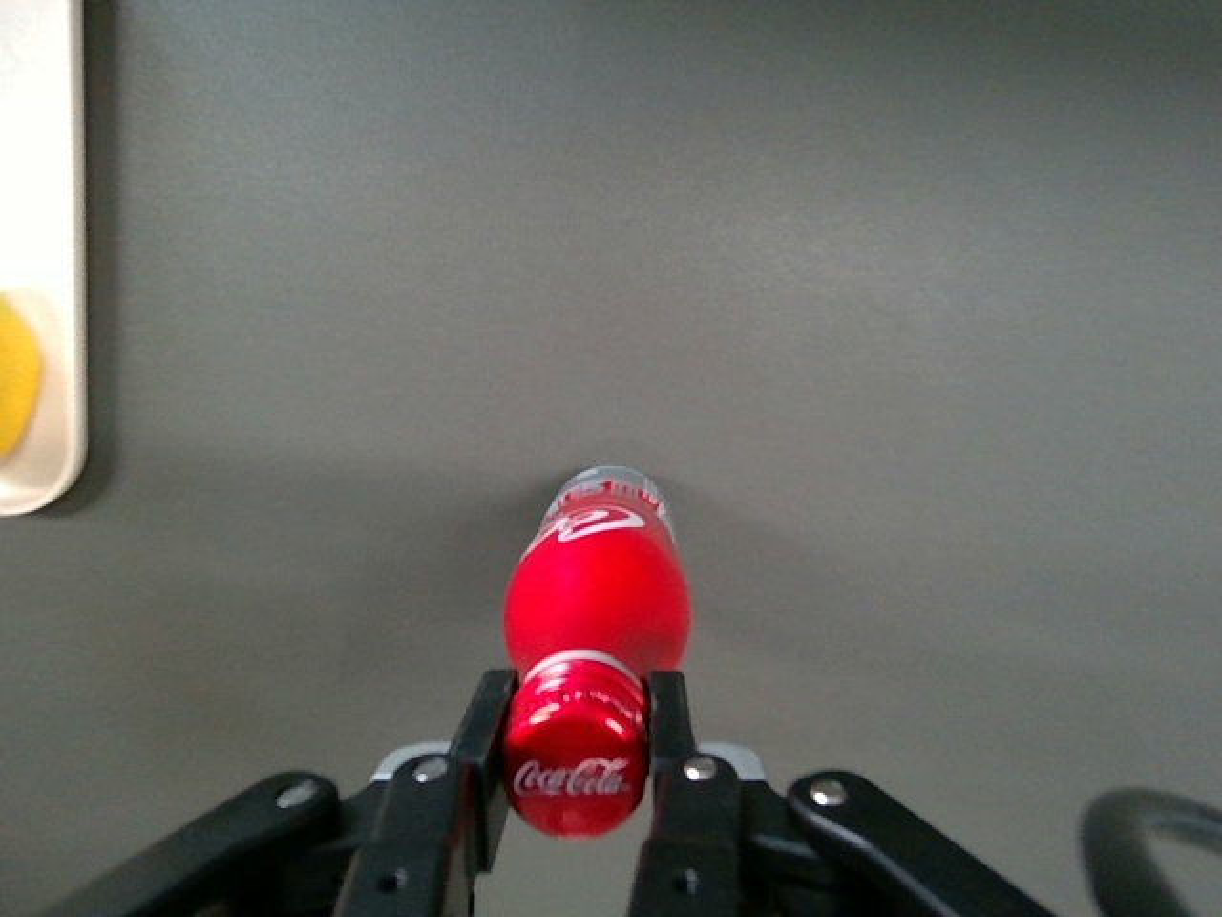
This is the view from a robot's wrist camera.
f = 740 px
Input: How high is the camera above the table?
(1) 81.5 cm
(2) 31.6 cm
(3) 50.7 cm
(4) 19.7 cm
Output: 2
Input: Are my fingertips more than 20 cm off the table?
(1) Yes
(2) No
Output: 2
